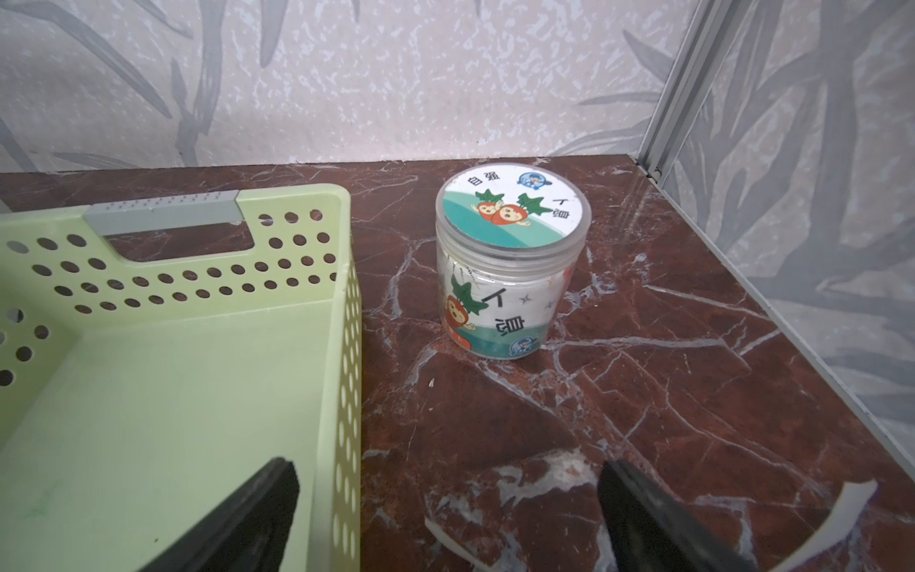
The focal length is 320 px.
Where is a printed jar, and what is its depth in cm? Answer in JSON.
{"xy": [513, 215], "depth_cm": 16.9}
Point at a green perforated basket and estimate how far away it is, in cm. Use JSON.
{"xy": [179, 370], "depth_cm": 20.4}
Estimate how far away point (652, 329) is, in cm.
22.7
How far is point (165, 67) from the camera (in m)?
0.355
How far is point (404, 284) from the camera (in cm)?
25.5
